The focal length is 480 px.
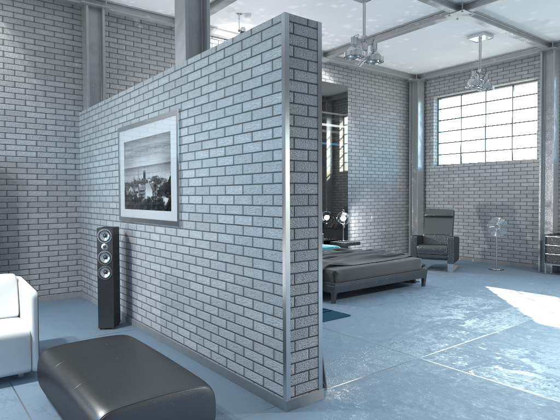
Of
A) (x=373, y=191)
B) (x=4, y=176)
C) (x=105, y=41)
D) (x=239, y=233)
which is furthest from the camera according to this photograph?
(x=373, y=191)

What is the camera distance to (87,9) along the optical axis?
6.31 meters

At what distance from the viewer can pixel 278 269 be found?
3110mm

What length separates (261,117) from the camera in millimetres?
3217

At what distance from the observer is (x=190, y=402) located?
2612mm

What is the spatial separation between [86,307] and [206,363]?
9.11 ft

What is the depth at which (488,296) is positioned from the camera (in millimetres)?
6534

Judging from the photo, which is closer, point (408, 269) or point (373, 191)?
point (408, 269)

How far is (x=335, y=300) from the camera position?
6.12 metres

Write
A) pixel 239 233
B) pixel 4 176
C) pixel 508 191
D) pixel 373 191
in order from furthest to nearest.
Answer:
pixel 373 191, pixel 508 191, pixel 4 176, pixel 239 233

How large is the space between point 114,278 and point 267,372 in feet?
8.01

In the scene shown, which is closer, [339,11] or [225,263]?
[225,263]

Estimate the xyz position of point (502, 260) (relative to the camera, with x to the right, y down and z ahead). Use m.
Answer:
(4.33, 0.98, 9.45)

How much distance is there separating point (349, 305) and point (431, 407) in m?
2.87

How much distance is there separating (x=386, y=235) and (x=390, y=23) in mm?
4628

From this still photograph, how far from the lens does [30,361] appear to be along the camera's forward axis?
11.9 feet

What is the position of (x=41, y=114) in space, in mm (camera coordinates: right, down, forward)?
(-3089, -1235, 6275)

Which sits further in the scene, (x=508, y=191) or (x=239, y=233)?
(x=508, y=191)

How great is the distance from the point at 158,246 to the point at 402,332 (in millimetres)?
2536

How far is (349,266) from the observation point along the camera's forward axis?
6431 mm

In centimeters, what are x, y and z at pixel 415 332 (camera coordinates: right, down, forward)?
(135, 122, 481)

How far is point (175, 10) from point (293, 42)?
5.65 ft

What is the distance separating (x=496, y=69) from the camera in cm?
946
